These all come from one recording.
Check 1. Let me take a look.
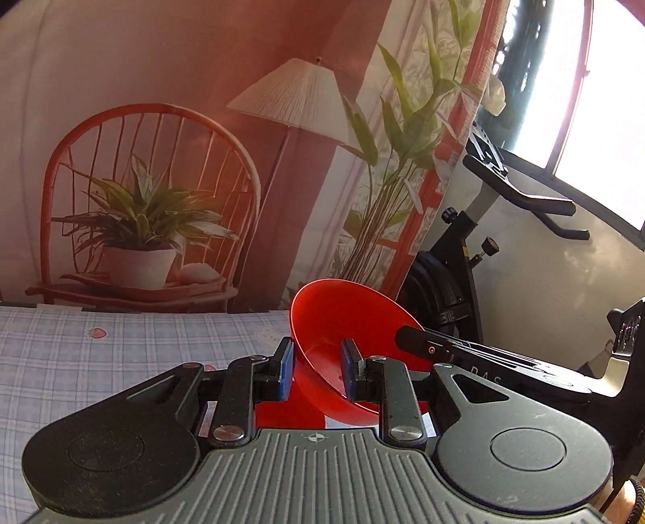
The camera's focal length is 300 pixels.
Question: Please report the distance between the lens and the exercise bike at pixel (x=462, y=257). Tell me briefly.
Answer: The exercise bike at pixel (x=462, y=257) sits about 785 millimetres away.

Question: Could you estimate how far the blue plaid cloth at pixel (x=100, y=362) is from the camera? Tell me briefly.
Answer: Roughly 302 millimetres from the viewpoint.

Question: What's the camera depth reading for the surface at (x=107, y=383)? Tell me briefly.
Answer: Roughly 285 millimetres.

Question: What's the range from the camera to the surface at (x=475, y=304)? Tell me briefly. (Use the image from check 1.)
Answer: The camera is 751 millimetres from the surface at (x=475, y=304).

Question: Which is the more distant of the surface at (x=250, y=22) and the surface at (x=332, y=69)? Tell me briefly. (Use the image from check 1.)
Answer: The more distant is the surface at (x=332, y=69).

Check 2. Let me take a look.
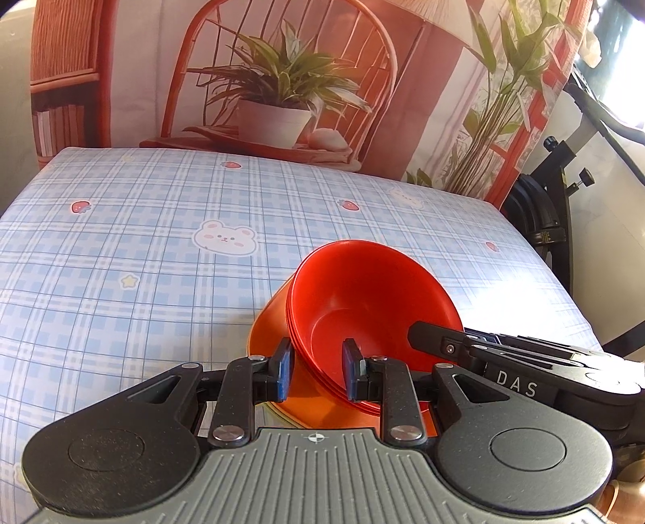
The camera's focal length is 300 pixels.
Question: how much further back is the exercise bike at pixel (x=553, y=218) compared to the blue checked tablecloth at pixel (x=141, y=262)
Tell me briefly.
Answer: 425 millimetres farther.

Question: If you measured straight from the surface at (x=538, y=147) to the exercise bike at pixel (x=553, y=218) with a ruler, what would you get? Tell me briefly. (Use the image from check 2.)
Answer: I get 236 millimetres.

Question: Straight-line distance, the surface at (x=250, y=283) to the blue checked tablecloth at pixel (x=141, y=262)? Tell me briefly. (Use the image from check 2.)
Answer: About 102 millimetres, straight-line.

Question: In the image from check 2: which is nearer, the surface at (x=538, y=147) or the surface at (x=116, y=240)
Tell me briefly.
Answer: The surface at (x=116, y=240) is nearer.

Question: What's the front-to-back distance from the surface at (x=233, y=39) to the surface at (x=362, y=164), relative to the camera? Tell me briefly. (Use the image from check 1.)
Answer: 237 millimetres behind.

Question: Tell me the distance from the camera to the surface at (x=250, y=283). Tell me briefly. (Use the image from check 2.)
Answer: The camera is 257 millimetres from the surface at (x=250, y=283).

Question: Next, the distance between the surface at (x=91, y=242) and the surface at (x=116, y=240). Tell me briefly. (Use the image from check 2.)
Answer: Roughly 29 millimetres.

